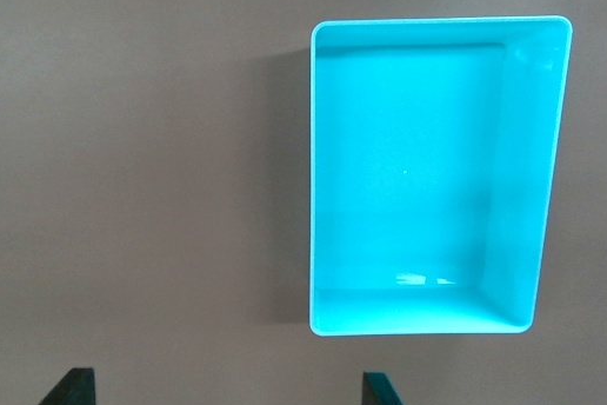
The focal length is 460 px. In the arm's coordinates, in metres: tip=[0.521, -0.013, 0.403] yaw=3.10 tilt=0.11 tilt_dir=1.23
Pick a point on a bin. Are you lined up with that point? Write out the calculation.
Bin: pixel (407, 165)
Going straight down, the gripper lands at: (261, 189)
Offset right in the picture ≈ 0.178 m
Offset up in the picture ≈ 0.028 m
Picture right, in the arm's axes = (cos(yaw), sin(yaw)) = (cos(3.10), sin(3.10)) = (-0.999, 0.042)
Picture up, in the arm's axes = (-sin(yaw), cos(yaw)) = (-0.042, -0.999)
Move = offset right × picture right + offset up × picture up = 0.178 × (-0.999, 0.042) + 0.028 × (-0.042, -0.999) = (-0.179, -0.020) m
Goal = tip + move = (0.521, -0.013) + (-0.179, -0.020) = (0.342, -0.033) m
Length of the move = √((-0.179)² + (-0.020)²) = 0.180 m
Lined up (within 0.02 m)? 0.180 ≥ 0.02, so no
